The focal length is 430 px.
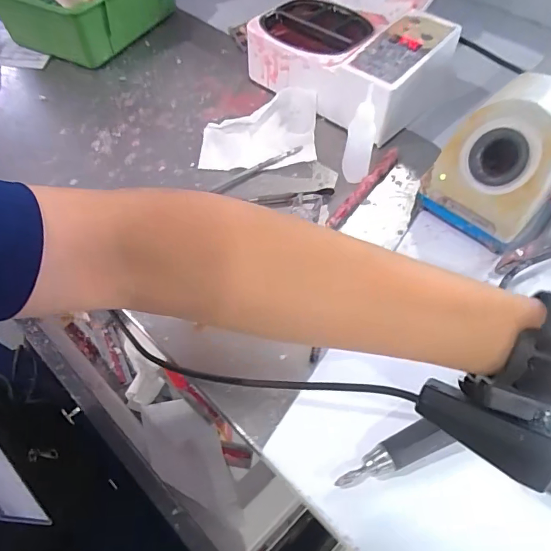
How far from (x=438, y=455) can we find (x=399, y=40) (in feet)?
1.204

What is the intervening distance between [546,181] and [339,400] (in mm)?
215

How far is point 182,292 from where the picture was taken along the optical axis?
0.709 ft

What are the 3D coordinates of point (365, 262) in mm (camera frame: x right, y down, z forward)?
(41, -5, 201)

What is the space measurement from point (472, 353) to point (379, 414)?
0.368ft

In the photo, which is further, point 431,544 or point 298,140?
point 298,140

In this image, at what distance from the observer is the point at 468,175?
349 millimetres

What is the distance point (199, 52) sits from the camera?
1.830 feet

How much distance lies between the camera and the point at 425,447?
0.839ft

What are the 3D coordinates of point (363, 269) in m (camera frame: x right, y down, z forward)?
(0.040, -0.002, 0.200)

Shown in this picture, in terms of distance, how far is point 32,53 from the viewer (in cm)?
55.4

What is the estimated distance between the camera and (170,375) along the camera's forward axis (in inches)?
17.93

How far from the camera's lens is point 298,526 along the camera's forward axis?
370 mm

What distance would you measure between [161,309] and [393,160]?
0.281m

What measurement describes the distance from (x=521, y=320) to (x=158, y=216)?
169 mm

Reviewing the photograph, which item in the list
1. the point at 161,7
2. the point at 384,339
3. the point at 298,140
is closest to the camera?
the point at 384,339

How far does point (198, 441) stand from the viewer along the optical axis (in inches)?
16.81

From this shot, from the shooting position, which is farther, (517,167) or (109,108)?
(109,108)

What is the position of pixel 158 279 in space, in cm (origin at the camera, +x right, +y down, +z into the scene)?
(-5.8, 0.3, 21.5)

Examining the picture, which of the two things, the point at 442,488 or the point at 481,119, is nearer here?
the point at 442,488

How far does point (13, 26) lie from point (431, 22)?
483 millimetres

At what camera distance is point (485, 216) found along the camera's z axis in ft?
1.145

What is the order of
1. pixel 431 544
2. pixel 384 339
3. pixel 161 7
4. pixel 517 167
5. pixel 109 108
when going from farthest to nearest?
pixel 161 7, pixel 109 108, pixel 517 167, pixel 431 544, pixel 384 339
